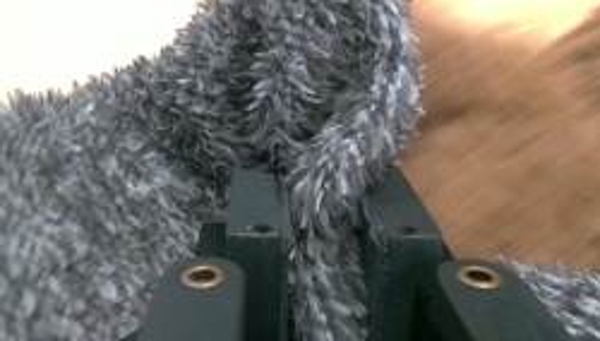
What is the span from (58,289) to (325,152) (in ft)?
0.300

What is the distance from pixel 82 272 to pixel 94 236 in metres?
0.014

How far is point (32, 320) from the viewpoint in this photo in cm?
13.3

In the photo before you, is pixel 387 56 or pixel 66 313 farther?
pixel 66 313

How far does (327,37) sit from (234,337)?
71mm

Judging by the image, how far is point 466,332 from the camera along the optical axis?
0.214 feet

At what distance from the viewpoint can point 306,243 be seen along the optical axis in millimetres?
93

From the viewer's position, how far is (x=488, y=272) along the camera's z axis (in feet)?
0.256

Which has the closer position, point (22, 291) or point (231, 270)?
point (231, 270)

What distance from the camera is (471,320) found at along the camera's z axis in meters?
0.067

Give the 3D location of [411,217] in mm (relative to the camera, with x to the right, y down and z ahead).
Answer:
(19, 8, 89)

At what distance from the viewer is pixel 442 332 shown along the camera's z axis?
72 mm

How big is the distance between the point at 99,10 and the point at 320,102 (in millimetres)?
218

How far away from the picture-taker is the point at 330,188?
9.5cm

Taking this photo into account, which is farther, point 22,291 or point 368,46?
point 22,291

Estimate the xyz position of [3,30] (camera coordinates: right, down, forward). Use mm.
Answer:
(-154, -73, 268)

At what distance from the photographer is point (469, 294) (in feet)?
0.238
